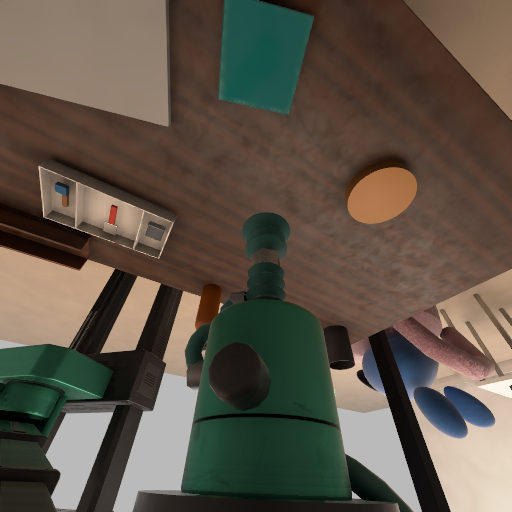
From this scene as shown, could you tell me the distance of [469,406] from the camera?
3.922 ft

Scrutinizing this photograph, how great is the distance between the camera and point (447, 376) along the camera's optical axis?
10.876 ft

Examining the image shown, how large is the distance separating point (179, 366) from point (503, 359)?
4.105 metres

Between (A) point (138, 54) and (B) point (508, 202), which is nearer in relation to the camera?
(A) point (138, 54)

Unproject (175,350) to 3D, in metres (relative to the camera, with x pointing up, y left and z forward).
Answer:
(-1.184, 1.009, 2.986)

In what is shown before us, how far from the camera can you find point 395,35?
30.5 cm

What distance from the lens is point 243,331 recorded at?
0.066 meters

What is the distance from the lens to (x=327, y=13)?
293mm

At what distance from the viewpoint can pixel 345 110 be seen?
0.367m

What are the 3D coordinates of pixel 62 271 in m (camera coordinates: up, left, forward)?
(-0.125, 1.559, 1.919)

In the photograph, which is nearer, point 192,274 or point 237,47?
point 237,47

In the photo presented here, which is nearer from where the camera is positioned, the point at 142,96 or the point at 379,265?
the point at 142,96

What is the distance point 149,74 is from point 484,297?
270.2cm

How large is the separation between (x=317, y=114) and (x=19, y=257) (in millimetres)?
2394

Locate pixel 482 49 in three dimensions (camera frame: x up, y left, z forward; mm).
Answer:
(768, -843, 886)

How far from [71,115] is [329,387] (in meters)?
0.522

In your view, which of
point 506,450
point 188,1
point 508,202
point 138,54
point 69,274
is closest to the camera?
point 188,1

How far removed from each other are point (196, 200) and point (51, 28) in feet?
0.954

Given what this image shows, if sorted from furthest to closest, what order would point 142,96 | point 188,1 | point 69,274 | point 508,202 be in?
point 69,274, point 508,202, point 142,96, point 188,1

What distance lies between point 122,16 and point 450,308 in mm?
2737

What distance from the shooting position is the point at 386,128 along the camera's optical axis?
1.256ft

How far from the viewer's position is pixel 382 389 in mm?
1293

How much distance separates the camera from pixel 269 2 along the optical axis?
0.944 feet
